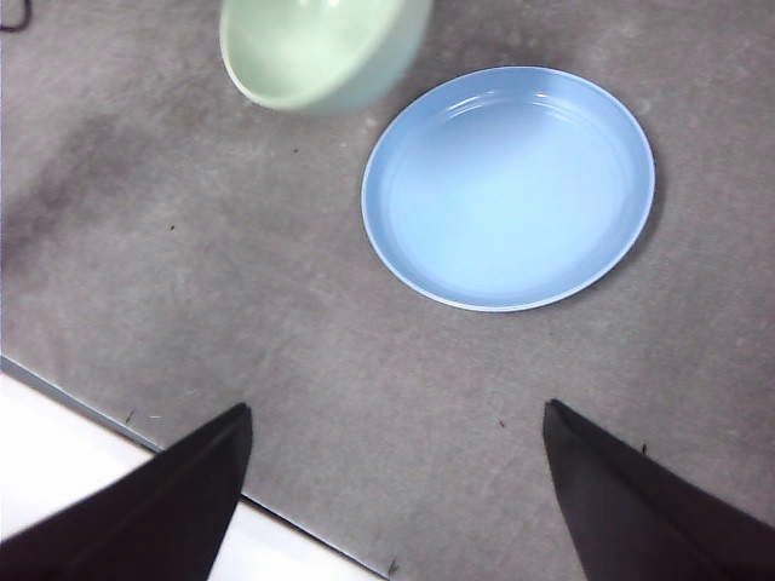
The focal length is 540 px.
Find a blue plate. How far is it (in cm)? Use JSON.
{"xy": [506, 194], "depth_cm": 40.0}
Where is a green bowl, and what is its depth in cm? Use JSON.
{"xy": [297, 55], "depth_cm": 39.4}
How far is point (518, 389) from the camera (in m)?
0.35
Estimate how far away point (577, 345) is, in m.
0.35
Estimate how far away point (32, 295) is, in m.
0.47
